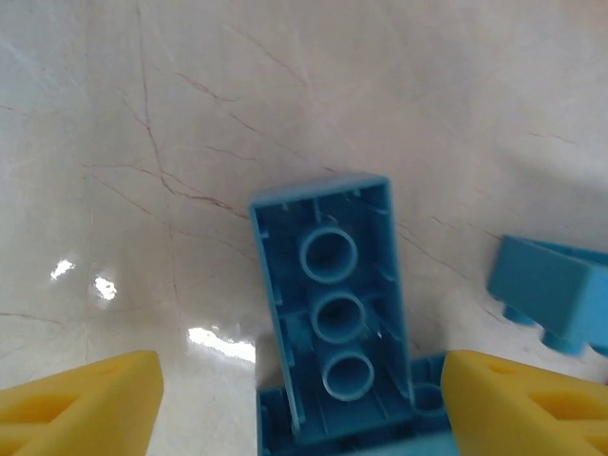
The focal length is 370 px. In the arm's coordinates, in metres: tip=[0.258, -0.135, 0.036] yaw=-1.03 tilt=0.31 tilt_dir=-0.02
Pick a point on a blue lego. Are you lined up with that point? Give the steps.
Blue lego: at (552, 285)
Where the gripper would land: (295, 349)
Gap right in the picture ≈ 0.063 m
Gap up in the picture ≈ 0.020 m
Picture right, in the arm's axes = (cos(yaw), sin(yaw)) = (cos(-1.03), sin(-1.03)) = (0.515, -0.857)
Picture up, in the arm's axes = (-sin(yaw), cos(yaw)) = (0.857, 0.515)
Move = gap right × picture right + gap up × picture up = 0.063 × (0.515, -0.857) + 0.020 × (0.857, 0.515) = (0.050, -0.044) m
Target = tip + move = (0.258, -0.135) + (0.050, -0.044) = (0.308, -0.179) m
Length of the move = √(0.050² + (-0.044)²) = 0.067 m
Lined up (within 0.02 m)? 0.067 ≥ 0.02, so no
